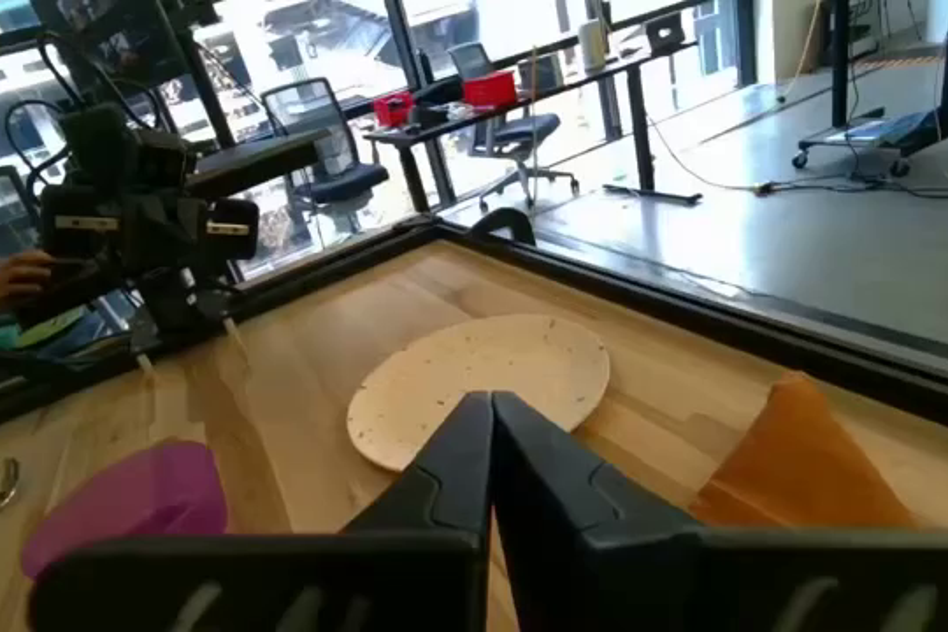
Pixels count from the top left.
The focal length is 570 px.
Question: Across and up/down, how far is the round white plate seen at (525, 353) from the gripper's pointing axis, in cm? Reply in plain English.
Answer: To line the gripper up with the round white plate seen at (525, 353) in its own frame, it should move 6.5 cm right and 14.6 cm down.

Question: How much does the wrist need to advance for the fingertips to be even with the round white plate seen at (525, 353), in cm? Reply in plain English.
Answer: Counting only the direction the gripper points, the round white plate seen at (525, 353) is ahead of the jaw tips by 35.7 cm.

